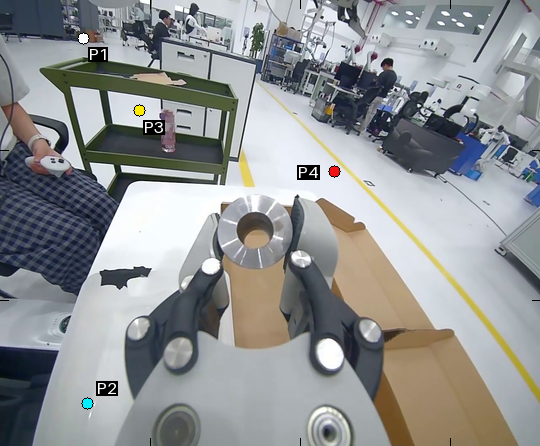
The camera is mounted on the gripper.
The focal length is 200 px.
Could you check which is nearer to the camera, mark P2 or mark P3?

mark P2

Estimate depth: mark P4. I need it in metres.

2.53 meters

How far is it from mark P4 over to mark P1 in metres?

6.82 meters

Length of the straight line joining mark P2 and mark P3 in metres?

3.05 meters

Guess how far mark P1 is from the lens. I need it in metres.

4.40 meters

